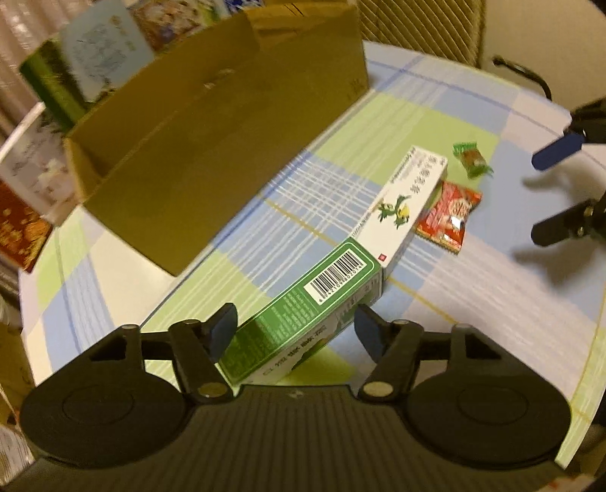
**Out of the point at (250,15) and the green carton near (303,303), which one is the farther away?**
the point at (250,15)

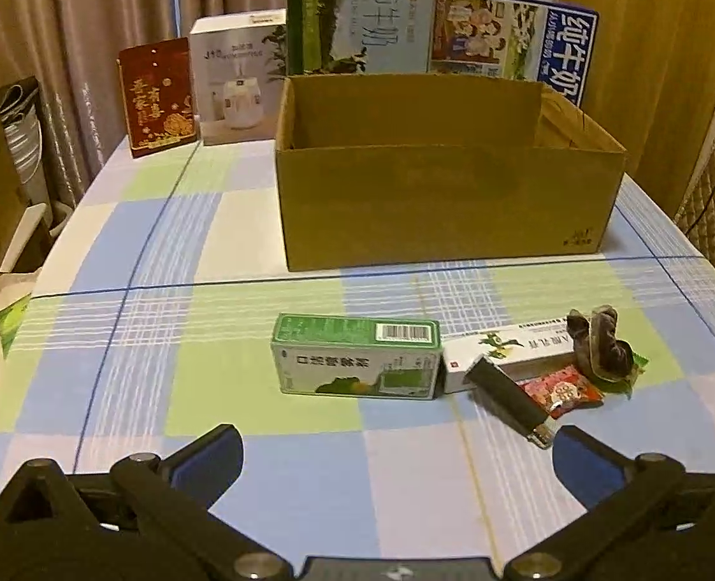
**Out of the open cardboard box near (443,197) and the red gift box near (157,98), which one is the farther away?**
the red gift box

